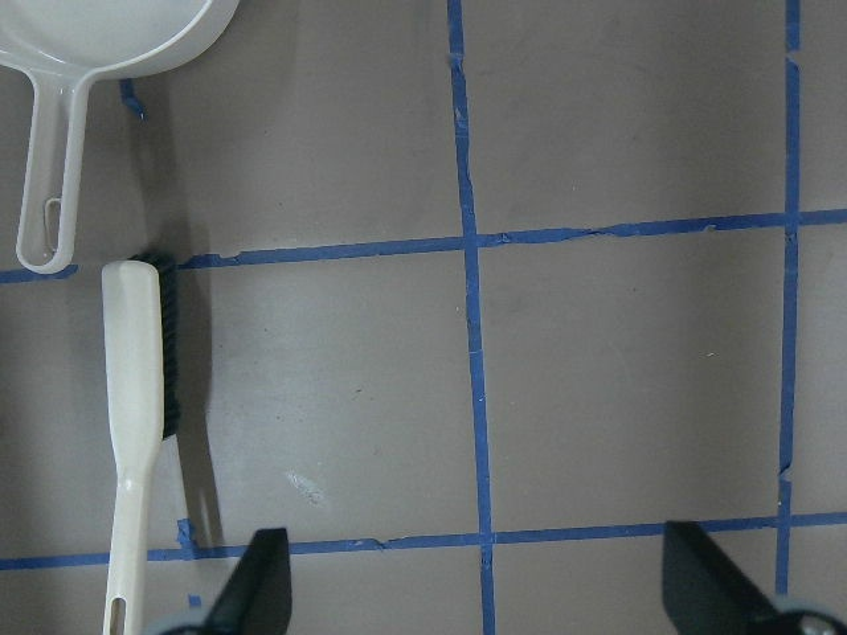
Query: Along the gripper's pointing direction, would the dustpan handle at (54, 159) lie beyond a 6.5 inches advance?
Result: yep
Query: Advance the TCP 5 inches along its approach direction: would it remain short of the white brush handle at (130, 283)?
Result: yep
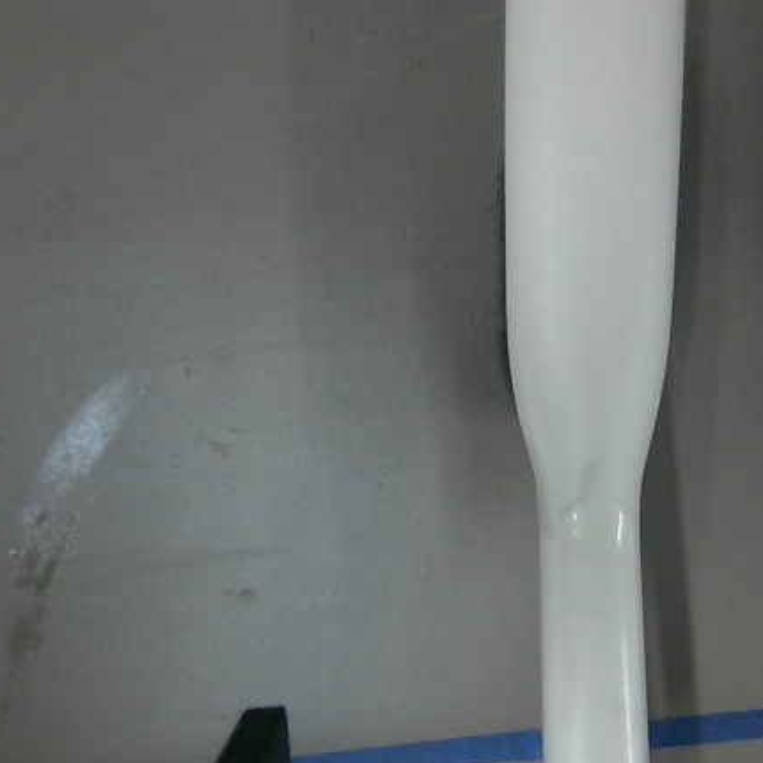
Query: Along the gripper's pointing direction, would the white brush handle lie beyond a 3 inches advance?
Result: nope
